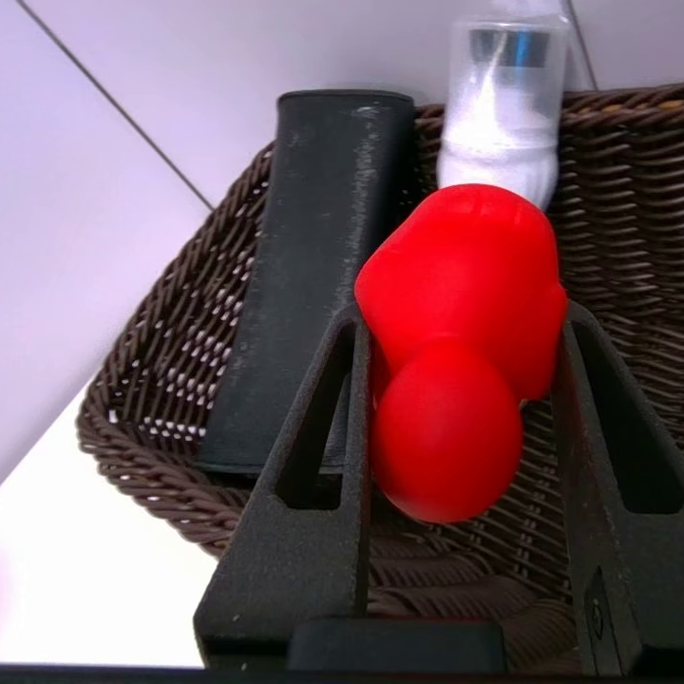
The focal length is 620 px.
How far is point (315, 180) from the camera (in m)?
0.259
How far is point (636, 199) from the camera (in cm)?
23.3
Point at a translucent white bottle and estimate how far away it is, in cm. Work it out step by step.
Pixel: (502, 104)
Edge pixels: (446, 104), (560, 113)
Size in the image = √((560 − 446)² + (113 − 104)²) = 114 px
Real size ≈ 4.0 cm
Depth = focal length × real size ÷ size in the image = 620 × 4.0 ÷ 114 = 21.8 cm
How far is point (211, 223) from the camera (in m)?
0.320
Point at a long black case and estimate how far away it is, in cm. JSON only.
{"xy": [321, 237], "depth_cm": 24.9}
